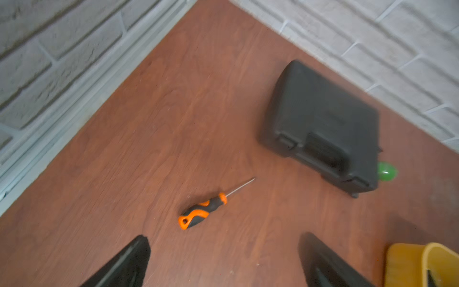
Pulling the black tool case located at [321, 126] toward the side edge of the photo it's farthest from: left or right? Left.
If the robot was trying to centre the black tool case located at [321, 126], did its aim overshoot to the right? No.
